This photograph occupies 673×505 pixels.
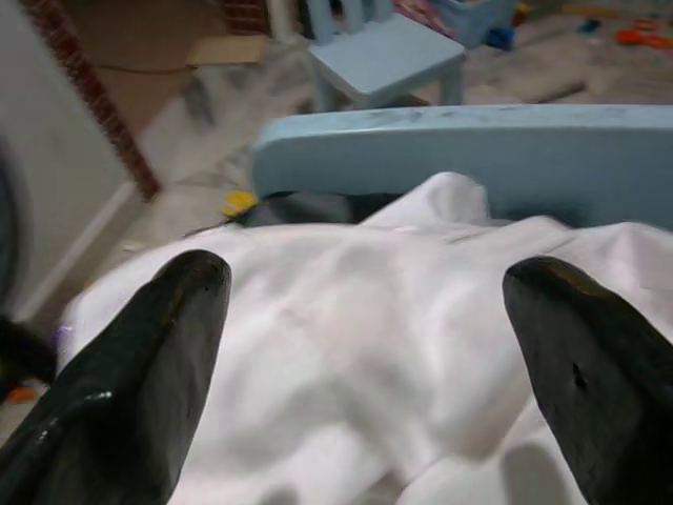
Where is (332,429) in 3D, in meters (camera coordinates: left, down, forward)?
(0.003, 0.056, 0.135)

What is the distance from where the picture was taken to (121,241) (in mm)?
1062

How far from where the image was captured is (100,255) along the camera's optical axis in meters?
1.020

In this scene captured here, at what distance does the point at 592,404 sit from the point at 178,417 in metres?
0.071

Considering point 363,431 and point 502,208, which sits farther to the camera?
point 502,208

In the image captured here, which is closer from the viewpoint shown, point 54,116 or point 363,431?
point 363,431

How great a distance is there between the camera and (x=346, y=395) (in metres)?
0.136

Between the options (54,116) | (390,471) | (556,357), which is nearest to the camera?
(556,357)

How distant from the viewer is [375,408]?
0.135 meters

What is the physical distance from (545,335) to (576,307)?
1.4cm

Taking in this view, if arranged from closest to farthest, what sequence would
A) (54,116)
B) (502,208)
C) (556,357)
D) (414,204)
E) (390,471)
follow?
(556,357) → (390,471) → (414,204) → (502,208) → (54,116)

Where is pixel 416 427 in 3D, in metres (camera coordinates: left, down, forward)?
(-0.023, 0.054, 0.131)

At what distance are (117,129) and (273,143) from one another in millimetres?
865

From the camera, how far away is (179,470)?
7.7 cm

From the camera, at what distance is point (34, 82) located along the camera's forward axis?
0.840 metres

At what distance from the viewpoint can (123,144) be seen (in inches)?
39.92

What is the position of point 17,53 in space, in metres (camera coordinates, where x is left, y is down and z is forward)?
(0.637, -0.395, 0.814)

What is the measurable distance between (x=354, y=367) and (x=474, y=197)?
0.155m

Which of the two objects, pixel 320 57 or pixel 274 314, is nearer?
pixel 274 314

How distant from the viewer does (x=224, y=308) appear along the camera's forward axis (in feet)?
0.330

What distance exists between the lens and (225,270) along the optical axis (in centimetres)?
9.9

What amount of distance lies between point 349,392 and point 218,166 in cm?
115.6

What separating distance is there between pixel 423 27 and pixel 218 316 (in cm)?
114.5
